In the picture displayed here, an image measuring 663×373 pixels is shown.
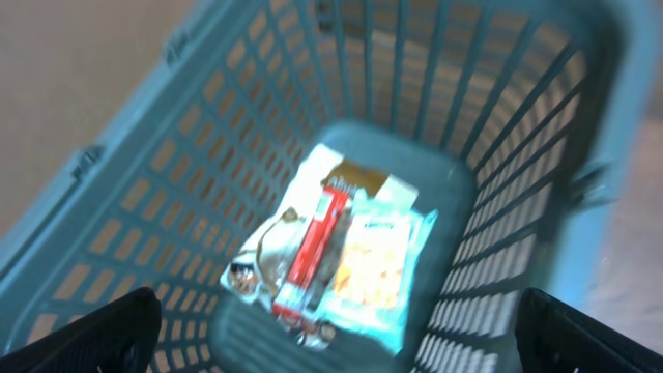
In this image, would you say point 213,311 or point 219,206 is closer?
point 219,206

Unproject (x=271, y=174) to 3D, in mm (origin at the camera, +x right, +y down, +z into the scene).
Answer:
(-75, -16, 419)

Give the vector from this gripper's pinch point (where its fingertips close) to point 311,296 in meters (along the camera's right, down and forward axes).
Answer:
(-0.023, 0.088, 0.280)

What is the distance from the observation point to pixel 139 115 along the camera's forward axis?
236 mm

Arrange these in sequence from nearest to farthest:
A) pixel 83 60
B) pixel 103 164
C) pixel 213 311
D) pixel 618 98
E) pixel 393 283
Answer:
pixel 618 98
pixel 103 164
pixel 393 283
pixel 83 60
pixel 213 311

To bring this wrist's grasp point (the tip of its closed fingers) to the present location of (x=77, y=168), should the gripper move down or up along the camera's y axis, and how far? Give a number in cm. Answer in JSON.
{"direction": "up", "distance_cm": 4.6}

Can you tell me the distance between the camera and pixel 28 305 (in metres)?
0.213

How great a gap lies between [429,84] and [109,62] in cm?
32.2

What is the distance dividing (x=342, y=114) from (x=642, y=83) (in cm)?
33.2

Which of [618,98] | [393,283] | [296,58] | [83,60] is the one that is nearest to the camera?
[618,98]

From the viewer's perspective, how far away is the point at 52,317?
229mm

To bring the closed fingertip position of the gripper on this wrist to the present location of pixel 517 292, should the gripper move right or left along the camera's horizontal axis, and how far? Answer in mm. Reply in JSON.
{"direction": "right", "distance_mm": 102}

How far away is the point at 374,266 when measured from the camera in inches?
11.02

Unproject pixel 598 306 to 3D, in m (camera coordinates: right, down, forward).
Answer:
(0.306, 0.137, 0.384)

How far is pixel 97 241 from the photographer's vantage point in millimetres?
239

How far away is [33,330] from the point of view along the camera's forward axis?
0.220m

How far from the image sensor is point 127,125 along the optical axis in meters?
0.233

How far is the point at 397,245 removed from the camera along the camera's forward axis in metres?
0.284

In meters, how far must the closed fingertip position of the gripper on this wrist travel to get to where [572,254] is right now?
0.134

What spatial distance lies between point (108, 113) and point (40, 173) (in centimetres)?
8.0

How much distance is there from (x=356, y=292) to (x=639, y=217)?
389 mm

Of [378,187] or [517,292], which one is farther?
[378,187]

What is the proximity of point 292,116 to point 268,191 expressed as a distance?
9.7 centimetres

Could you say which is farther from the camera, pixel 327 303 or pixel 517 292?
pixel 327 303

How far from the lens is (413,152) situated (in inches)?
18.03

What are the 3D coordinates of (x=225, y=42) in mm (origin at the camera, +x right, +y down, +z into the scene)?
(-89, -121, 279)

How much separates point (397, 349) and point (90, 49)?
0.382 m
